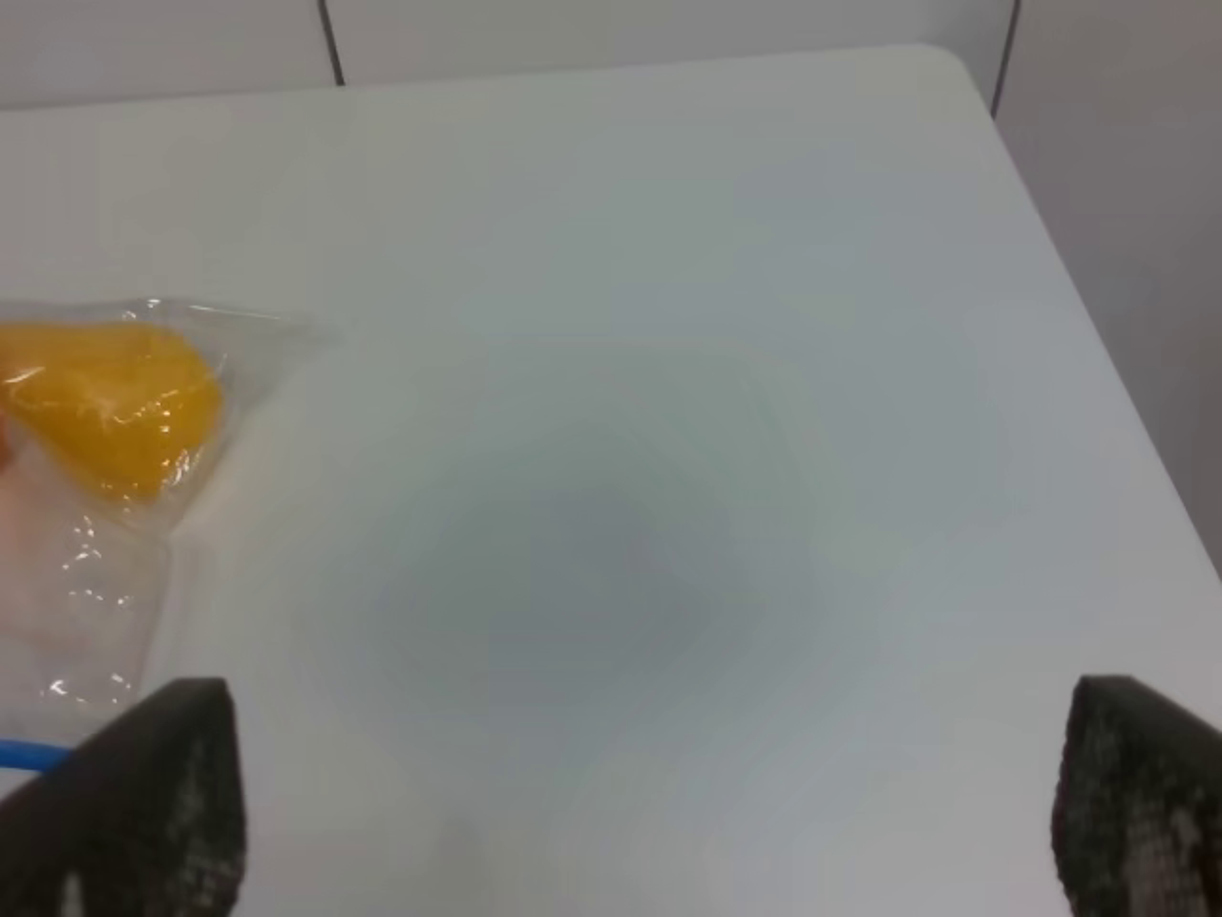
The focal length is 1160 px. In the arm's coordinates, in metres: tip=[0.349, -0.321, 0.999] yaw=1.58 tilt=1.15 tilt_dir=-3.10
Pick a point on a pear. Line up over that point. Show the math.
Pear: pixel (105, 402)
Where the gripper would land: below the picture
Error right in the picture ≈ -0.211 m
Error up in the picture ≈ 0.288 m
Picture right, in the arm's axes = (cos(yaw), sin(yaw)) = (cos(1.58), sin(1.58)) = (-0.009, 1.000)
Picture up, in the arm's axes = (-sin(yaw), cos(yaw)) = (-1.000, -0.009)
Move = error right × picture right + error up × picture up = -0.211 × (-0.009, 1.000) + 0.288 × (-1.000, -0.009) = (-0.286, -0.214) m
New position = tip + move = (0.349, -0.321) + (-0.286, -0.214) = (0.063, -0.535) m
Distance to move = √((-0.286)² + (-0.214)²) = 0.357 m
Lined up before the move (within 0.02 m)? 0.357 ≥ 0.02, so no
